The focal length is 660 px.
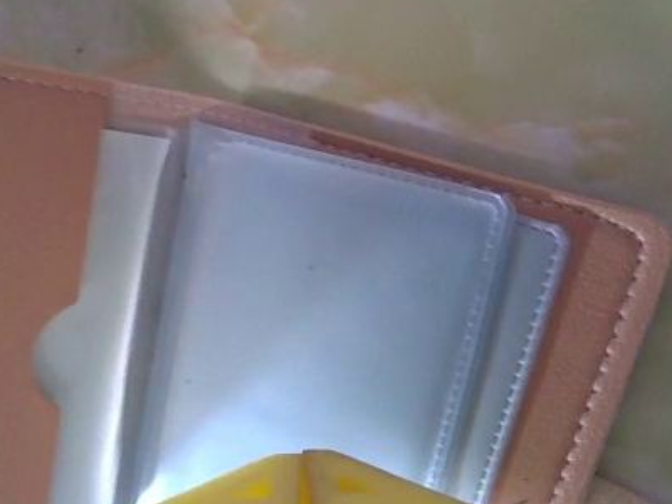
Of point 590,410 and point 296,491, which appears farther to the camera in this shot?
point 590,410

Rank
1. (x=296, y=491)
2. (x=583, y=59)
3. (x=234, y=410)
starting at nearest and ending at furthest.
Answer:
(x=296, y=491), (x=583, y=59), (x=234, y=410)

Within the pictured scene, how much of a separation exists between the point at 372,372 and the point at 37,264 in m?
0.062

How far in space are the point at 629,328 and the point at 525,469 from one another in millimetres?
28

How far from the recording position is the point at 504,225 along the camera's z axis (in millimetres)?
102

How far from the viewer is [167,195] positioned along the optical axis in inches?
4.74

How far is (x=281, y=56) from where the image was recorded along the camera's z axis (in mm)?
119

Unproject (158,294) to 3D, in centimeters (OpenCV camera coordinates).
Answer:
(-3.4, 0.8, 12.5)

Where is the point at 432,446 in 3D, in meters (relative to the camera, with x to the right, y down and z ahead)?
(0.016, 0.032, 0.112)

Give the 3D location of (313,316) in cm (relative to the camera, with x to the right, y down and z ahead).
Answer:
(-0.4, 1.1, 11.4)

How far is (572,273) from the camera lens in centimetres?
10.1

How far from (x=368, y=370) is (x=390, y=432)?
1.1 centimetres

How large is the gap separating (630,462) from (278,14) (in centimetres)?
9.5

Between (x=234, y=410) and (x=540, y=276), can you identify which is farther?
(x=234, y=410)

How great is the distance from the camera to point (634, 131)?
0.098 metres

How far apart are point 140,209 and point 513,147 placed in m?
0.067

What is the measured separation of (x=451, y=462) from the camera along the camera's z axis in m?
0.112

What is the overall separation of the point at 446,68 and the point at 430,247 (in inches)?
1.17

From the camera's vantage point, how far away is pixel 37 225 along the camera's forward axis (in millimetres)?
111

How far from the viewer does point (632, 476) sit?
10.4cm

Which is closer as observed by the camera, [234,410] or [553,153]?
[553,153]

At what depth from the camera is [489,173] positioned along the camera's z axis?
0.106m

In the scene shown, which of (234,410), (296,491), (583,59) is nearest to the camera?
(296,491)
